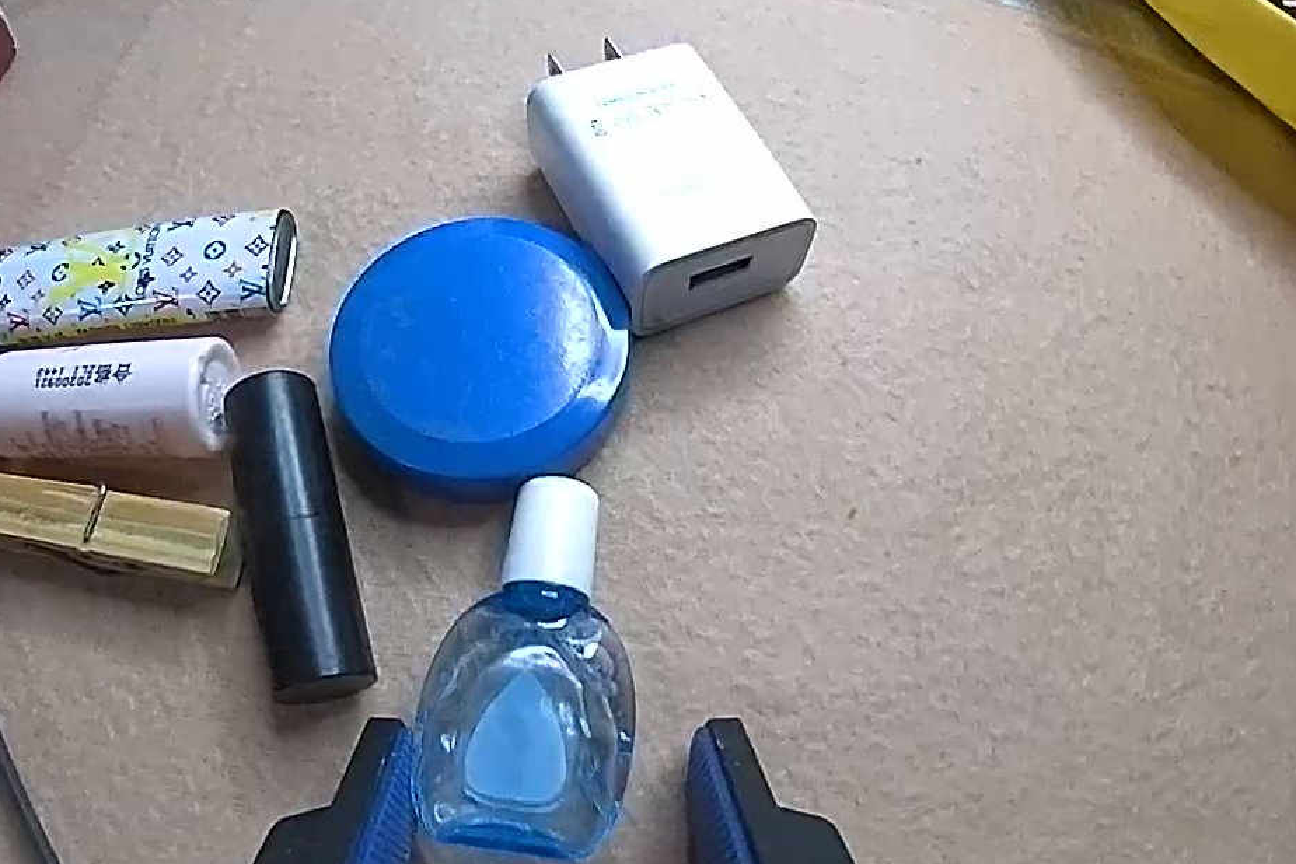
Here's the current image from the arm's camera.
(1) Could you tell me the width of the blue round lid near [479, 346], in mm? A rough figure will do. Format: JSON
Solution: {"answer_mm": 48}
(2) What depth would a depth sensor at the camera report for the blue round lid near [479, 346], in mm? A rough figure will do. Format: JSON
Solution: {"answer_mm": 133}
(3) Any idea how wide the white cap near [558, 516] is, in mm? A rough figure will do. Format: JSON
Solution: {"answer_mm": 13}
